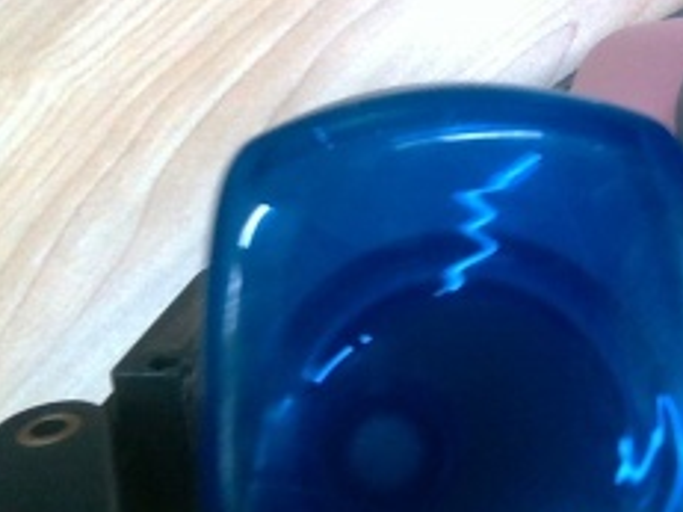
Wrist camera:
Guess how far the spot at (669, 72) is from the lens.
~10.5 centimeters
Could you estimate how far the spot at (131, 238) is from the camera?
~22.5 centimeters
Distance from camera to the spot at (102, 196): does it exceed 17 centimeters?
Yes
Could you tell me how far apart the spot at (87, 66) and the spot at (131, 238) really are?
~6.5 centimeters
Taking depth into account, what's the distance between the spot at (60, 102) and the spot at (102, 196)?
~3.8 centimeters
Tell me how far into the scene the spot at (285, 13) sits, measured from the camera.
~22.9 centimeters
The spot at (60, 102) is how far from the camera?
~23.8 centimeters
